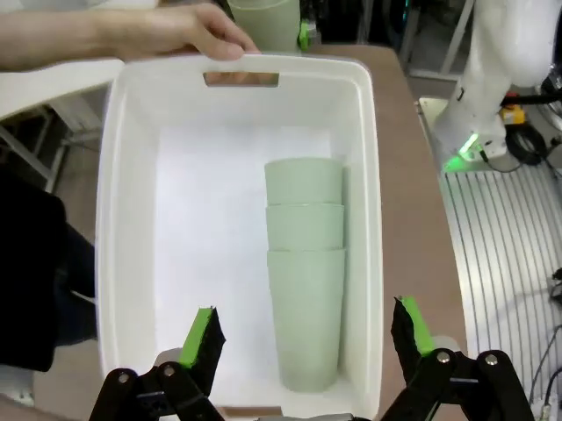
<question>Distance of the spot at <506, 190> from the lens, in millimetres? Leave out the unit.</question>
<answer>689</answer>
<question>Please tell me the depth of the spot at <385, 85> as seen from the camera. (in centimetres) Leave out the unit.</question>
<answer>65.4</answer>
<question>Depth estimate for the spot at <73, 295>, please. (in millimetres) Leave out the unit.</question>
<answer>583</answer>
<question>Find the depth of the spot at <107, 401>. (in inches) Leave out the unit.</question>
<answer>2.9</answer>
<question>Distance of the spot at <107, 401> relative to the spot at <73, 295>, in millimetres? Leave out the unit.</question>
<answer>662</answer>
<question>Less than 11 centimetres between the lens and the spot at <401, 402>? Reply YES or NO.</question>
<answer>YES</answer>
